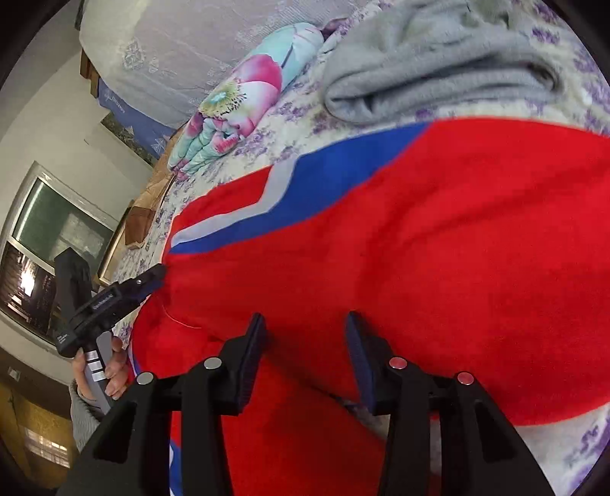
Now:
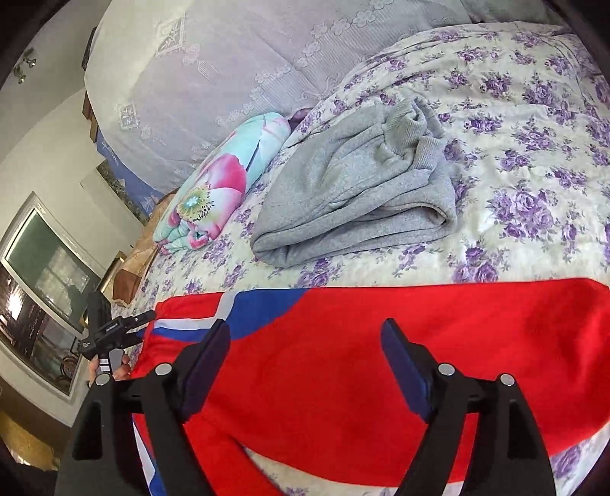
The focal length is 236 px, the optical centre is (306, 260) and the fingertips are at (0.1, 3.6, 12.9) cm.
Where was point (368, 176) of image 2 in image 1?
[466, 30]
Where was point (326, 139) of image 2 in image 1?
[398, 8]
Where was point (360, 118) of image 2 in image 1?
out of view
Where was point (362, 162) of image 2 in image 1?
[452, 22]
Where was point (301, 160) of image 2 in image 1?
[368, 29]
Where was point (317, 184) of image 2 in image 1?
[396, 43]
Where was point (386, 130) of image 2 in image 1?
[469, 3]
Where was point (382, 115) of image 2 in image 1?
out of view
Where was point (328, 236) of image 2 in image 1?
[429, 82]
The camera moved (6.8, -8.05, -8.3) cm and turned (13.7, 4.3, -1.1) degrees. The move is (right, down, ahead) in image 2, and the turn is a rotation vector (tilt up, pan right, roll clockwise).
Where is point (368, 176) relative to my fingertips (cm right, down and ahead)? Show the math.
Match in image 1: (466, 30)
Lens distortion: too large to triangulate
Estimated depth ≈ 21.7 cm
Right of the camera ≈ 6.1 cm
Down from the camera ≈ -8.3 cm
Offset = (right, down, depth) − fingertips = (6.1, -8.3, 21.7) − (0.1, 3.6, 12.9) = (6.0, -11.9, 8.8) cm
Between the fingers? no
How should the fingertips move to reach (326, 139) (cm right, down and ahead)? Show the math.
Match in image 1: (398, 8)
Lens distortion: too large to triangulate
Estimated depth ≈ 27.3 cm
Right of the camera ≈ 2.5 cm
Down from the camera ≈ -15.5 cm
Offset = (right, down, depth) − fingertips = (2.5, -15.5, 27.3) − (0.1, 3.6, 12.9) = (2.4, -19.1, 14.4) cm
Between the fingers? no
